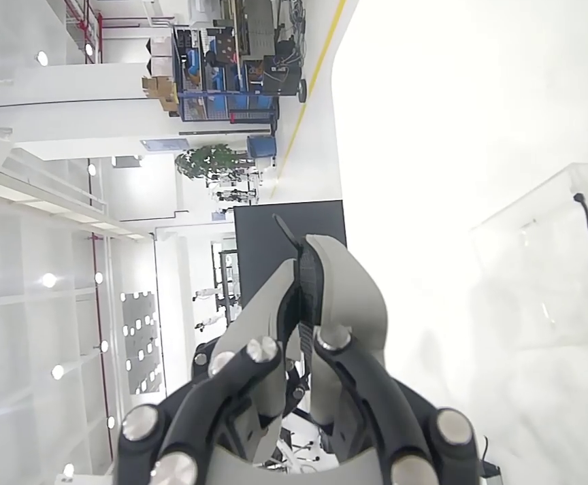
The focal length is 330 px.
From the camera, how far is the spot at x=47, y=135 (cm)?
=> 416.3 cm.
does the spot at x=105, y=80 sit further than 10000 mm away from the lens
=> No.
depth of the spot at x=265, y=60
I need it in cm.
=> 383.1 cm.
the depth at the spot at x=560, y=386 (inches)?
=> 8.7 in.
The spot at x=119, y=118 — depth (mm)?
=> 4378 mm.
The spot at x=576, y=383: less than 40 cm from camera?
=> Yes.
